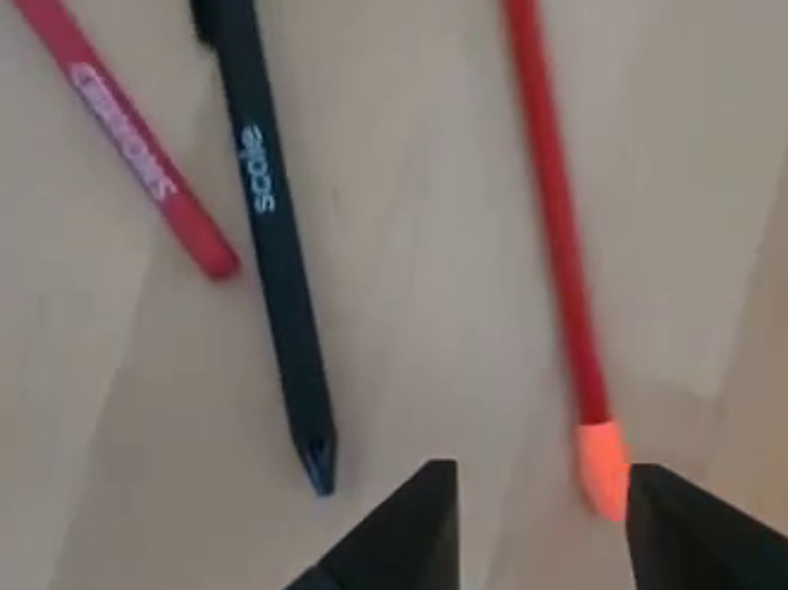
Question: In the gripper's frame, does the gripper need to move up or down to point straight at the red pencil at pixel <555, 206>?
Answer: Up.

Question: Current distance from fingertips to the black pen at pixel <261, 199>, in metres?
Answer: 0.098 metres.

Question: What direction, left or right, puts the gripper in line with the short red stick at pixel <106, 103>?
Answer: Left.

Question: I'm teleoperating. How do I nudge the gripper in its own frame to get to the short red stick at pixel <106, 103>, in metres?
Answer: Left: 0.089 metres, up: 0.051 metres, forward: 0.077 metres.

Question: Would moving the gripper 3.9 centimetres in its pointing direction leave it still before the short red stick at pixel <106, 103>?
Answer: Yep.

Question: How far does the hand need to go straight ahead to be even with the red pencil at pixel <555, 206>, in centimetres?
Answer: 9.1 centimetres.

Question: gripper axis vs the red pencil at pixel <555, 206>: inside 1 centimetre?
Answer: Nope.

